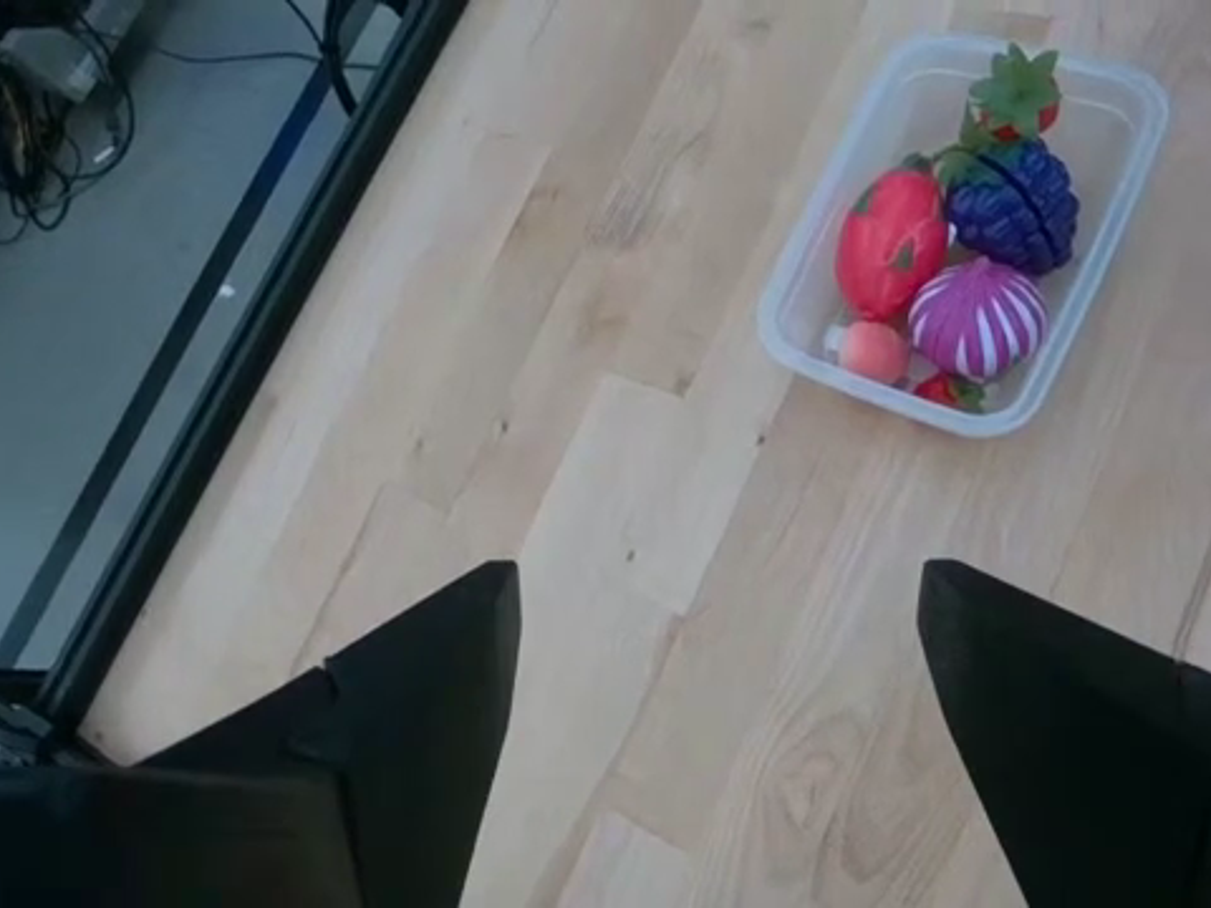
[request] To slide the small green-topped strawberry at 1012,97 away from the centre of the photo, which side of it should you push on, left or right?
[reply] Left
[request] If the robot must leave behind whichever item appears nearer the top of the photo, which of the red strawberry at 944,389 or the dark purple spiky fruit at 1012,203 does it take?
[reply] The red strawberry
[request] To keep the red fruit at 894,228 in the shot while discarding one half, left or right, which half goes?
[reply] Left
